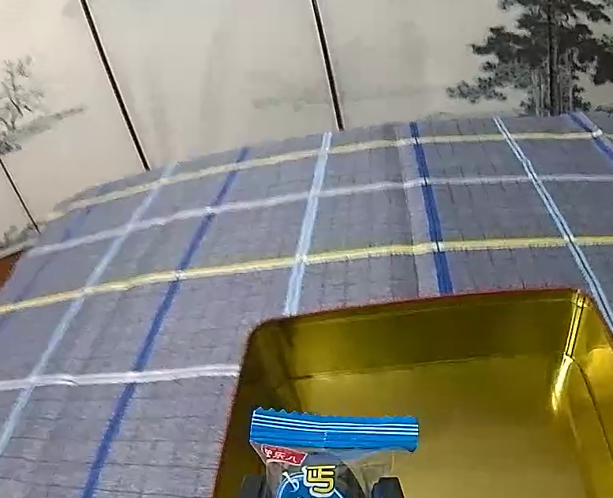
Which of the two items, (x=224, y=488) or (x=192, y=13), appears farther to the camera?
(x=192, y=13)

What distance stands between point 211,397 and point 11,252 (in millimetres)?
1505

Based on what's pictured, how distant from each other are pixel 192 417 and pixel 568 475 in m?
0.207

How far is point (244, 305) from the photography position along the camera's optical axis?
0.342 meters

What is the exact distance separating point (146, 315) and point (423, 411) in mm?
228

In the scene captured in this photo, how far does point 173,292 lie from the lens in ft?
1.244

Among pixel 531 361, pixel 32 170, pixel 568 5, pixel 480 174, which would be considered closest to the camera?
pixel 531 361

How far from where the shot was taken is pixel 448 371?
0.816ft

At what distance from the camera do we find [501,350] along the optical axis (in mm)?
244

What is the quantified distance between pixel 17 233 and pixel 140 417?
1.420 metres

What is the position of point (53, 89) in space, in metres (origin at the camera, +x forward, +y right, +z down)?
(1.108, -0.648, -0.453)

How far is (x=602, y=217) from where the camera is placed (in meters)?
0.349

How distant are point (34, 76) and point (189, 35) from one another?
446 millimetres

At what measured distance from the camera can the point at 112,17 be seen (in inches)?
38.92

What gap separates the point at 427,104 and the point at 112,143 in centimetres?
77.5

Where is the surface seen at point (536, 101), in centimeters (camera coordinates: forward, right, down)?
(100.9, 51.6, -36.9)

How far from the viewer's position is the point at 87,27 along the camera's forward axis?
1.003 meters

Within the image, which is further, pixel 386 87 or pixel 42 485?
pixel 386 87

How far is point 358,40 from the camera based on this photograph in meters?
1.002

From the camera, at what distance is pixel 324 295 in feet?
1.089

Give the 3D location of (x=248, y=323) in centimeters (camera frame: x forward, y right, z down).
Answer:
(32.4, -3.9, 4.9)

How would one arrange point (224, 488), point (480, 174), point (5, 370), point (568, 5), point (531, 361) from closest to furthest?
point (224, 488)
point (531, 361)
point (5, 370)
point (480, 174)
point (568, 5)

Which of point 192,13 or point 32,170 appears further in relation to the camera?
point 32,170
